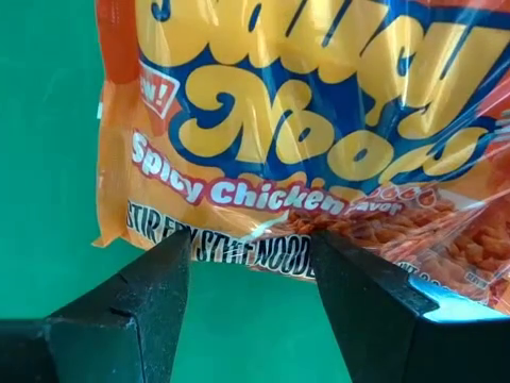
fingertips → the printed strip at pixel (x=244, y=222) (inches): 0.8
